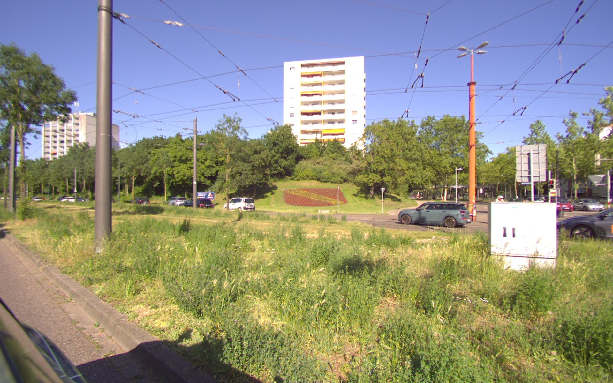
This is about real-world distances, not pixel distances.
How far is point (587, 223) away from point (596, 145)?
34.8 m

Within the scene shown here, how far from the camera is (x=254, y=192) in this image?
47167 mm

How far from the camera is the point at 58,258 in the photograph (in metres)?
6.56

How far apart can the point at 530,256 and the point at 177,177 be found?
1992 inches

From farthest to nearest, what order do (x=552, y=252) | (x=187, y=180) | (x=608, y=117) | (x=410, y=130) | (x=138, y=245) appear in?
(x=410, y=130), (x=187, y=180), (x=608, y=117), (x=138, y=245), (x=552, y=252)

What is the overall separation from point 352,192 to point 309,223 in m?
33.1

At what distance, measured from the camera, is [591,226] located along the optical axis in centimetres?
1200

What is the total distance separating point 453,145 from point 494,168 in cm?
1380

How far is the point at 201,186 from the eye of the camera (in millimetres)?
56330

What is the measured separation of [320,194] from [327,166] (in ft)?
26.9

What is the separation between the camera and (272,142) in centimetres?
5203

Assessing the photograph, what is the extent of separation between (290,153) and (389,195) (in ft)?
60.5

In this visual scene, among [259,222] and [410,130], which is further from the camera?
[410,130]

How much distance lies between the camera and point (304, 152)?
58286 millimetres

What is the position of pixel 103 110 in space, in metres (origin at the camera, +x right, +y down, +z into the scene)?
(-4.38, -1.72, 7.04)

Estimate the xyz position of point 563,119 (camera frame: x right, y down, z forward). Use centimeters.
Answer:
(3732, -982, 4541)

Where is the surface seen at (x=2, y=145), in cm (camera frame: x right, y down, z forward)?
(-2256, -332, 2397)

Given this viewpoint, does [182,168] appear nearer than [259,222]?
No

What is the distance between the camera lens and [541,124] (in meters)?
53.1

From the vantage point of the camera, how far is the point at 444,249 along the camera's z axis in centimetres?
893

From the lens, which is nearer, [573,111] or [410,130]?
[573,111]

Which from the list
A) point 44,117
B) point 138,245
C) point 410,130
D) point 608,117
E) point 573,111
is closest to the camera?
point 138,245

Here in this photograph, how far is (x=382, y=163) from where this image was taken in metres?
46.3
